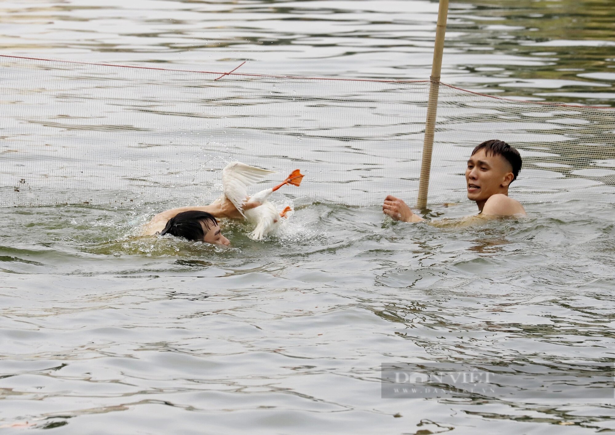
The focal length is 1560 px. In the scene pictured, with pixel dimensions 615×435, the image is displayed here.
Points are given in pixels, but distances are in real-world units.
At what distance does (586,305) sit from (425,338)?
1.69 m

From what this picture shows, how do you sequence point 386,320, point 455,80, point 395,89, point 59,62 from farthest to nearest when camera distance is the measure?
point 455,80, point 395,89, point 59,62, point 386,320

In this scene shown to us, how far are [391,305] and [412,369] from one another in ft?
7.07

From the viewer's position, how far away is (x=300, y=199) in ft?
60.6

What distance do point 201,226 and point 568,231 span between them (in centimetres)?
378

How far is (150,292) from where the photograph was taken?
37.3 ft

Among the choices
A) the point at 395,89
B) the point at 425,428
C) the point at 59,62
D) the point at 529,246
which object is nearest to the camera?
the point at 425,428

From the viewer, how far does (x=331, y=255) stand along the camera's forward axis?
1369 cm

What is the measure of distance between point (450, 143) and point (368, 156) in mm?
1537

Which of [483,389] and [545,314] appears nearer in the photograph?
[483,389]

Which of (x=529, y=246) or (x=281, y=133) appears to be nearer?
(x=529, y=246)

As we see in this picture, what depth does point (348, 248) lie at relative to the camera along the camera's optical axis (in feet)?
46.1

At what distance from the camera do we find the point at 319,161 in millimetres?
21078

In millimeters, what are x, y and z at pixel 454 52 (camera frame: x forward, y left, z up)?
(36312, -3417, 3842)

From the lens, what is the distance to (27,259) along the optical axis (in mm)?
12945

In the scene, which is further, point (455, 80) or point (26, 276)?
point (455, 80)

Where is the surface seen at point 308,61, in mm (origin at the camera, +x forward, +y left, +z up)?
(32562, -16, 3247)

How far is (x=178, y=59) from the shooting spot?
32.4 metres

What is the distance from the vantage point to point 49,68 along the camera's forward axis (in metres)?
25.8

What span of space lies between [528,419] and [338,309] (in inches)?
125

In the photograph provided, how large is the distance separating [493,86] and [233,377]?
20.7 m

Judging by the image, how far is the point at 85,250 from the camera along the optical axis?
13648 millimetres

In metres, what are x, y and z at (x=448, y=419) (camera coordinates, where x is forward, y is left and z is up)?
(7.78, -0.70, -1.00)
